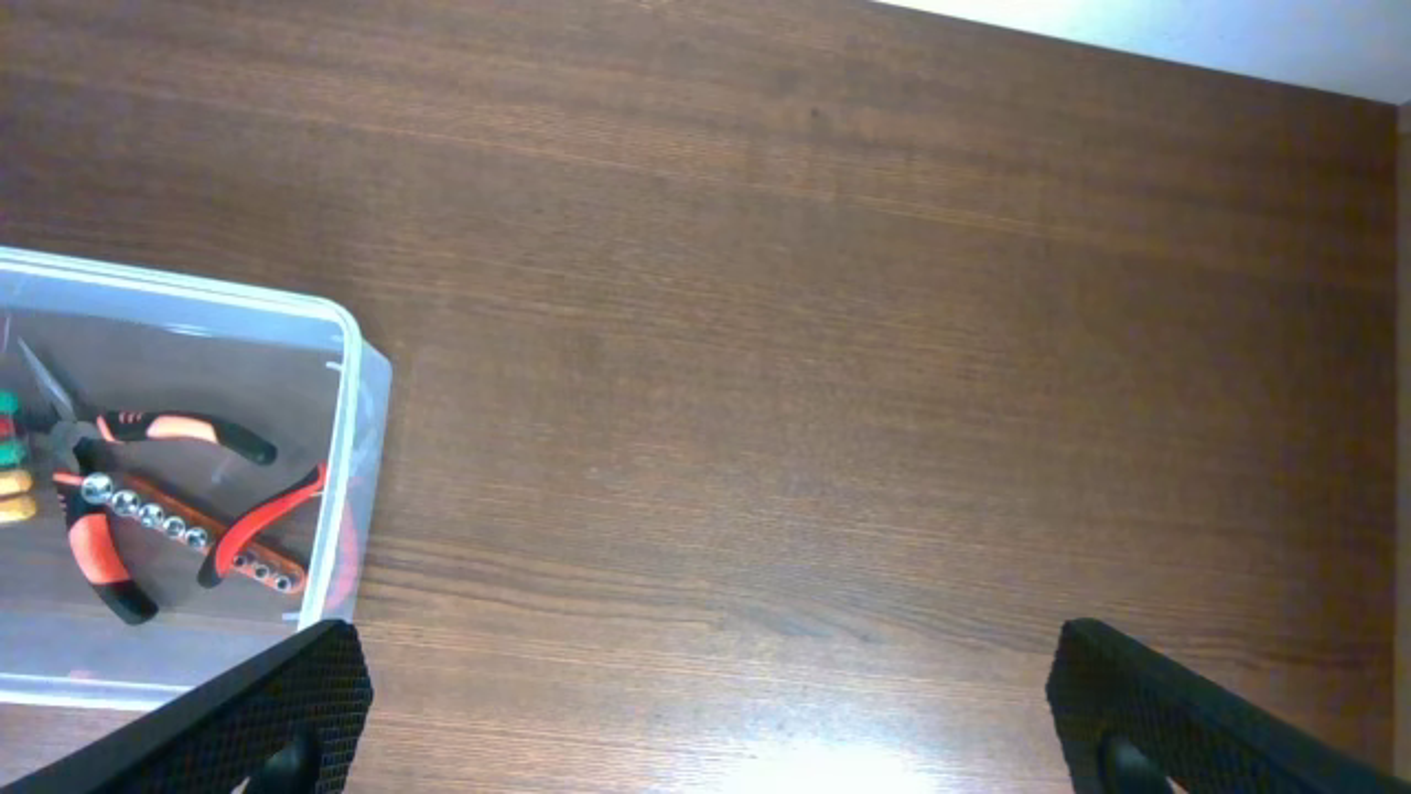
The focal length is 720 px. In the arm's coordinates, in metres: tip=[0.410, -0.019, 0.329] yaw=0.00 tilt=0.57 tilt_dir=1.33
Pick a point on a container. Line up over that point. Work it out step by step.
Container: at (155, 340)
Spot straight below the gripper: (614, 522)
Offset right in the picture ≈ -0.262 m
Offset up in the picture ≈ 0.102 m
Picture right, in the arm's axes = (cos(yaw), sin(yaw)) = (cos(0.00), sin(0.00)) = (1.000, 0.000)
Picture up, in the arm's axes = (-sin(yaw), cos(yaw)) = (0.000, 1.000)
Move = offset right × picture right + offset up × picture up = -0.262 × (1.000, 0.000) + 0.102 × (0.000, 1.000) = (-0.262, 0.102) m
New position = tip + move = (0.410, -0.019) + (-0.262, 0.102) = (0.148, 0.083) m
Distance to move = √((-0.262)² + 0.102²) = 0.281 m
Lined up already (within 0.02 m)? 0.281 ≥ 0.02, so no
